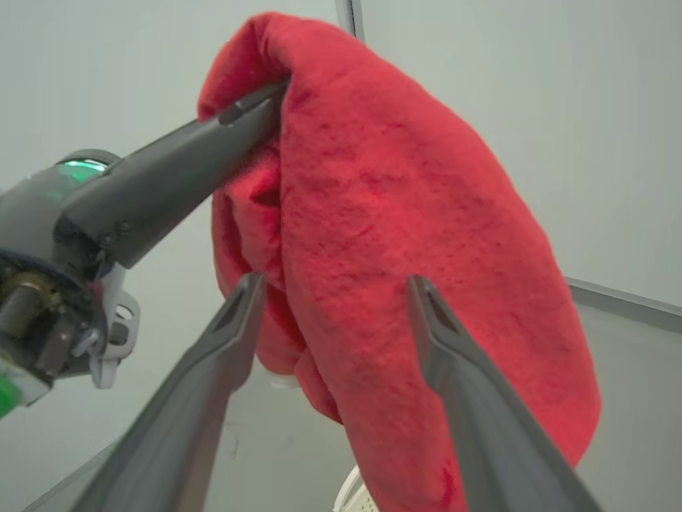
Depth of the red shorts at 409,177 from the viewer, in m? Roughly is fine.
Somewhere near 0.13 m.
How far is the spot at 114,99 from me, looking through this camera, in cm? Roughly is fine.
52 cm, roughly.
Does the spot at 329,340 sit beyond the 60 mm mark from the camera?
yes
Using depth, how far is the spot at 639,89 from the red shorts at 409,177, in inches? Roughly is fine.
Straight line: 28 in.
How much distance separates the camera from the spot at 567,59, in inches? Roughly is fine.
The depth is 25 in.
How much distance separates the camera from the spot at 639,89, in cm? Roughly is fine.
I'd say 59 cm.
